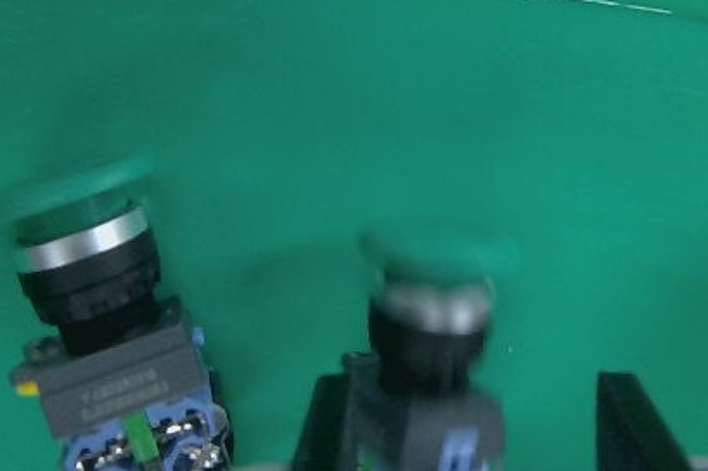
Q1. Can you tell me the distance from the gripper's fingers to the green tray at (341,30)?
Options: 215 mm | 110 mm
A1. 110 mm

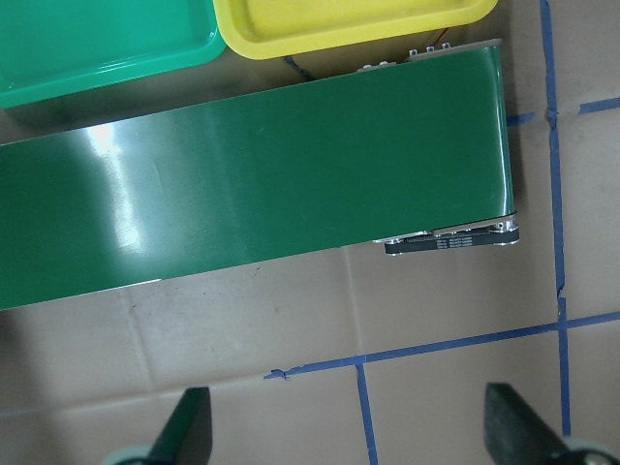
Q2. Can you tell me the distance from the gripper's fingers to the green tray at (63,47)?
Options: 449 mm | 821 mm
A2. 449 mm

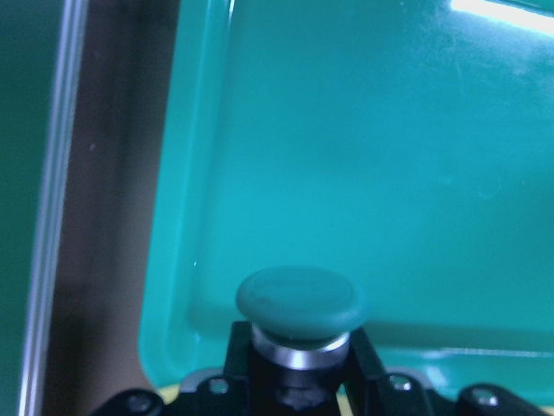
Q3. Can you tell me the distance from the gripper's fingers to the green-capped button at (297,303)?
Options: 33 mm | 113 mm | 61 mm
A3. 33 mm

